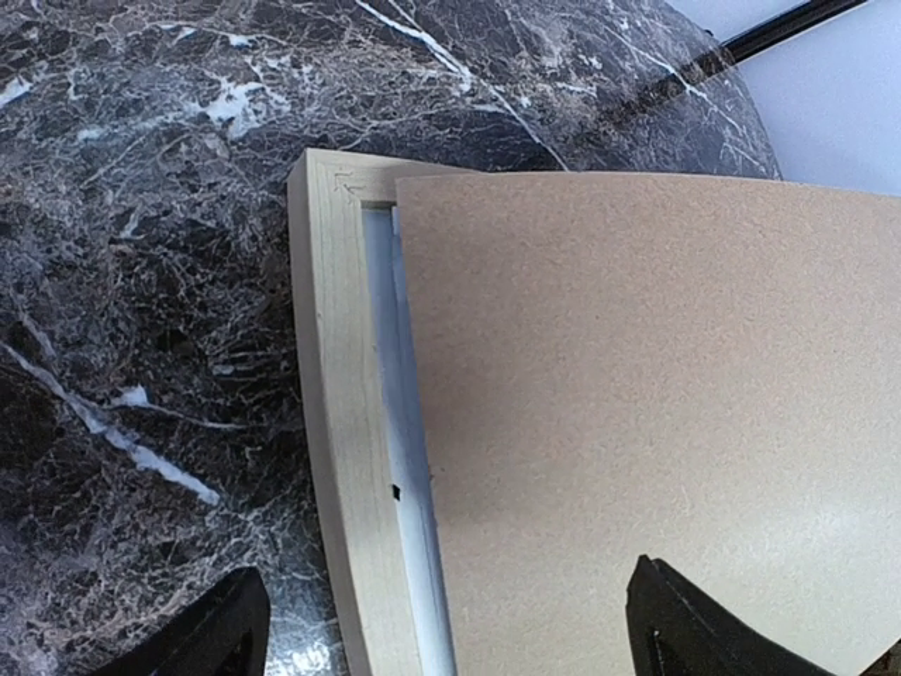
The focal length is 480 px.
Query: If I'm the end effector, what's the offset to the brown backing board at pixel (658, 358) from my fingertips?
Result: 78 millimeters to the right, 14 millimeters up and 86 millimeters forward.
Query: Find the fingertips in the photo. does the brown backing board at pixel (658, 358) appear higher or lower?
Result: Higher.
